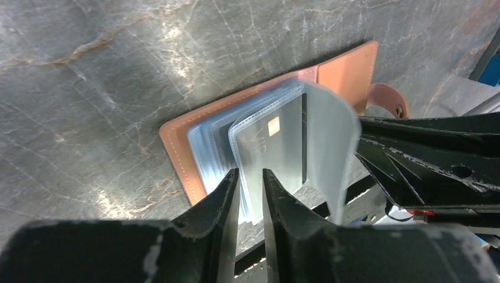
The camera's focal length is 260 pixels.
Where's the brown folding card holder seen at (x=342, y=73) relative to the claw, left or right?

right

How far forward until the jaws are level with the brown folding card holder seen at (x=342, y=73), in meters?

approximately 0.065 meters

